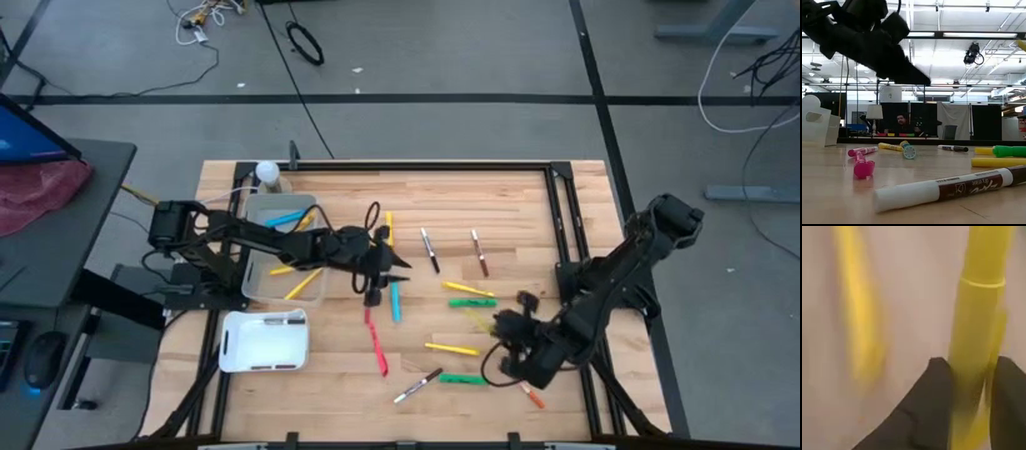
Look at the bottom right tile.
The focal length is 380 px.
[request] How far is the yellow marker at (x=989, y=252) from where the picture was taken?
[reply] 0.084m.
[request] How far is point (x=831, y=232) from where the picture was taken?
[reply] 0.215m.
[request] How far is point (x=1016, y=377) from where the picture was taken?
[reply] 0.091m.
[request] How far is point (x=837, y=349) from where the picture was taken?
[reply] 0.203m.
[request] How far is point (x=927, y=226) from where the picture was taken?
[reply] 0.213m.
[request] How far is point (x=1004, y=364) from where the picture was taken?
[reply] 0.098m.
